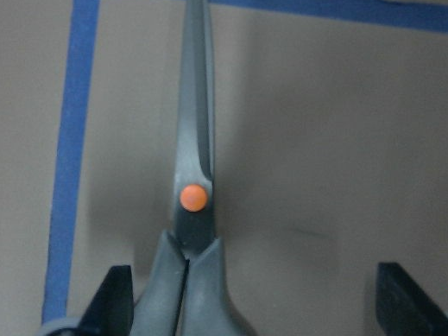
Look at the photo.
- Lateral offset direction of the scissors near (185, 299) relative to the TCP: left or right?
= left
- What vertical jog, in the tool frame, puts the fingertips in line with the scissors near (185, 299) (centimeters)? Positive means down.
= 0.7
